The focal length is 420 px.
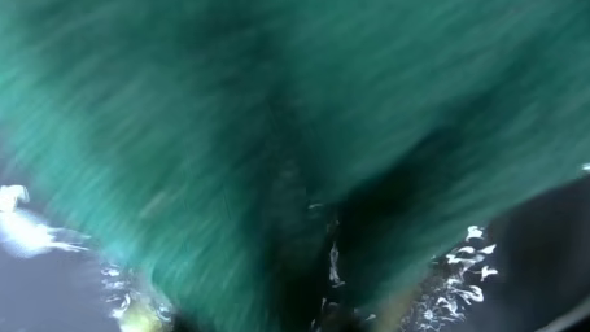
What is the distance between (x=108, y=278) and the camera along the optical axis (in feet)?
0.326

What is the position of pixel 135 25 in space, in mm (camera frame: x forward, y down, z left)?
(68, -23, 27)

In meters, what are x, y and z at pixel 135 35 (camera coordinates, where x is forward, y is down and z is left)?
(0.069, -0.022, 0.027)

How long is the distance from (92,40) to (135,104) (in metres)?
0.013

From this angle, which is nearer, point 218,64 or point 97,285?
point 218,64

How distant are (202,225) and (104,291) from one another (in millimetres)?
39

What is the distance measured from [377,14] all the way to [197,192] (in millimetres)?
47

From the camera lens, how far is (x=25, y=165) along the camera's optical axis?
0.081m

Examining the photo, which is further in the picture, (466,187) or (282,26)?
(466,187)

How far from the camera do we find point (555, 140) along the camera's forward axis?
91 mm

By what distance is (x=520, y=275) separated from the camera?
0.109m

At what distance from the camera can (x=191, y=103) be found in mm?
77

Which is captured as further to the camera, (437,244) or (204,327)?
(437,244)

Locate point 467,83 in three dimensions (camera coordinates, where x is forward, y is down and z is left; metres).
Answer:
(0.084, -0.016, -0.033)

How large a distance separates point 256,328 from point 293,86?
0.053 meters

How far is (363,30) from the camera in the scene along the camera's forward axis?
7.6cm

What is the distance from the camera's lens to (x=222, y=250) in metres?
0.087

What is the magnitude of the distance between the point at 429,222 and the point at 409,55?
4.0cm

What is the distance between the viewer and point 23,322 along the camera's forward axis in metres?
0.107

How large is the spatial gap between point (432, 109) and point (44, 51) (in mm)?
72

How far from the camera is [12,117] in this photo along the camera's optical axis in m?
0.075
